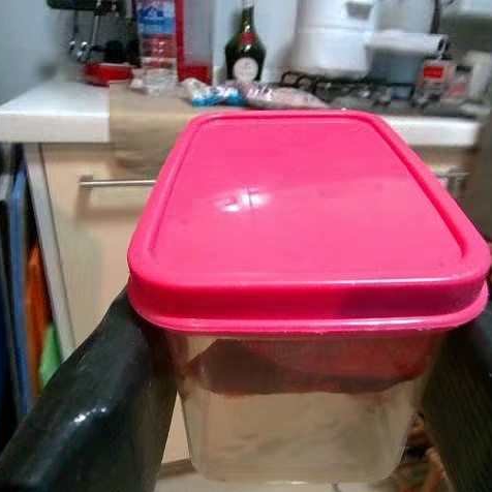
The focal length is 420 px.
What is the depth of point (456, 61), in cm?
100.9
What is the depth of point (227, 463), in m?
0.097
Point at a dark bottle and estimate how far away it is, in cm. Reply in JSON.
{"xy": [245, 51], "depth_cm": 93.7}
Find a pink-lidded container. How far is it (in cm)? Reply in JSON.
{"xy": [307, 264], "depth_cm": 6.4}
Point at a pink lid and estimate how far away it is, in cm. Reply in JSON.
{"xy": [291, 222], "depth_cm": 7.6}
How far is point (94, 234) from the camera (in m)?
0.607
